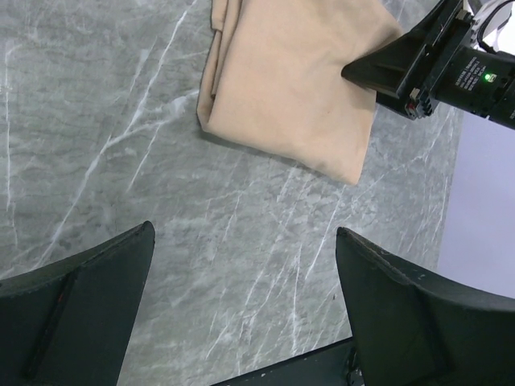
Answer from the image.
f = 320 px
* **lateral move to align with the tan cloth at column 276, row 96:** Right 0.022 m
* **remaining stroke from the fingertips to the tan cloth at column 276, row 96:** 0.173 m
